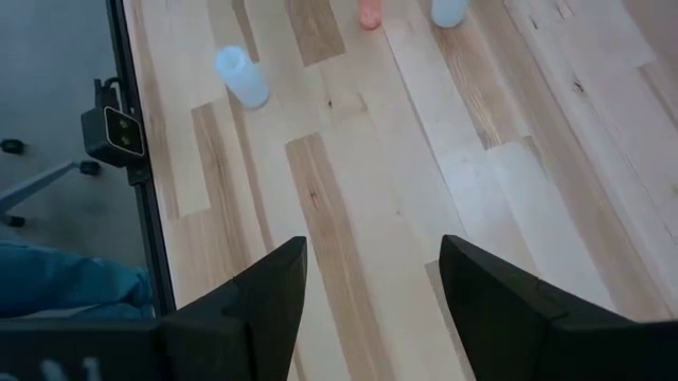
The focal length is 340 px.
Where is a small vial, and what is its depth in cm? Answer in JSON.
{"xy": [238, 70], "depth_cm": 29.9}
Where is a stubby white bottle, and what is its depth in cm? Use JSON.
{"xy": [448, 20], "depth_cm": 33.4}
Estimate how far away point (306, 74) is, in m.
0.36
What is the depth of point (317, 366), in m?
0.29
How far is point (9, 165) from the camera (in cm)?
131.6
